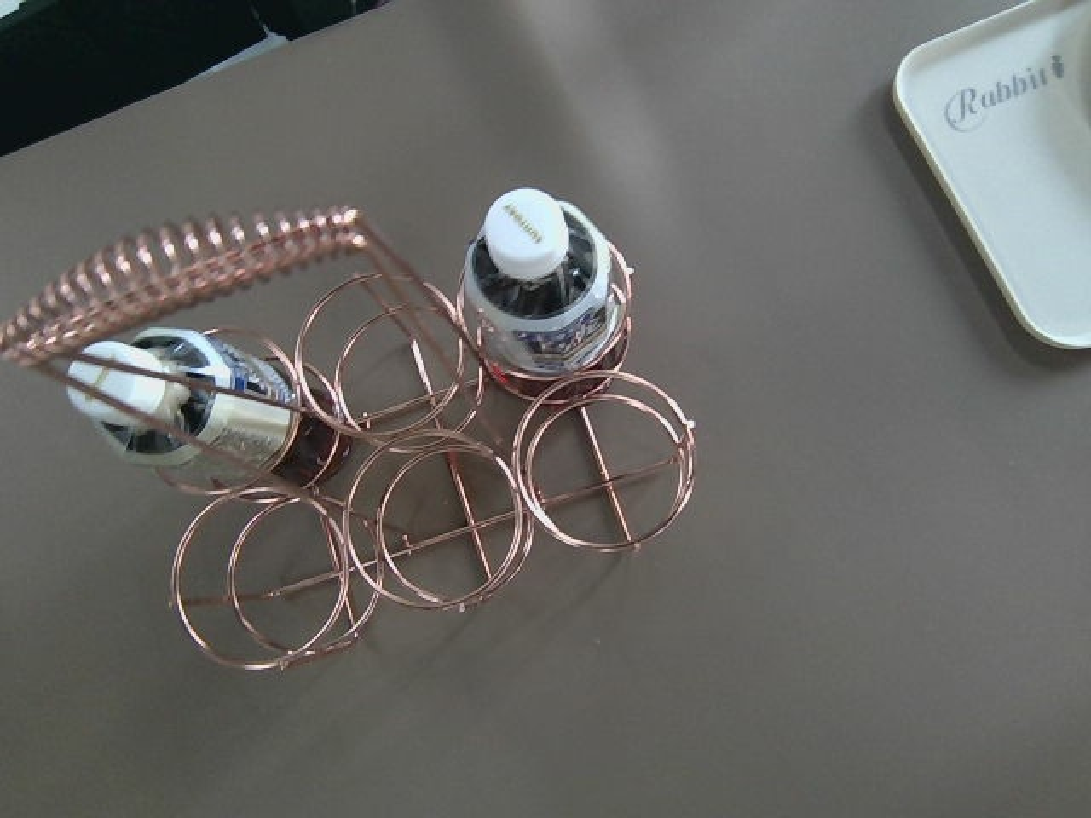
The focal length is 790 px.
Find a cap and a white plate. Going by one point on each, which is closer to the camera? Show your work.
Cap: at (524, 220), depth ≈ 29.3 cm
White plate: at (994, 94), depth ≈ 51.2 cm
Compare the depths: 29.3 < 51.2
Closer to the camera: cap
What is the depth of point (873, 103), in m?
0.52
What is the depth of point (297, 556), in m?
0.50
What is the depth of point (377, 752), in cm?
46.8
